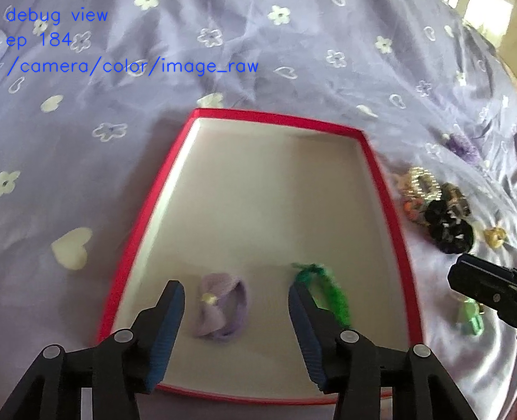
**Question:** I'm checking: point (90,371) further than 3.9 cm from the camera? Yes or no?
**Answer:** yes

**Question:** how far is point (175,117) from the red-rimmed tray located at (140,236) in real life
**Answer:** 18.2 cm

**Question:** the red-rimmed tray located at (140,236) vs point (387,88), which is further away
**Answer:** point (387,88)

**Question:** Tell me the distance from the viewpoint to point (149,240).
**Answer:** 18.6 cm

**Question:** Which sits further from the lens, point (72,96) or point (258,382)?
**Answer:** point (72,96)

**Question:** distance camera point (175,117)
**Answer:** 29.5 cm

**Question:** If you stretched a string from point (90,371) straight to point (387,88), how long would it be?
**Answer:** 59.3 cm

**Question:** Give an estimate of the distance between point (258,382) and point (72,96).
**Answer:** 41.1 cm

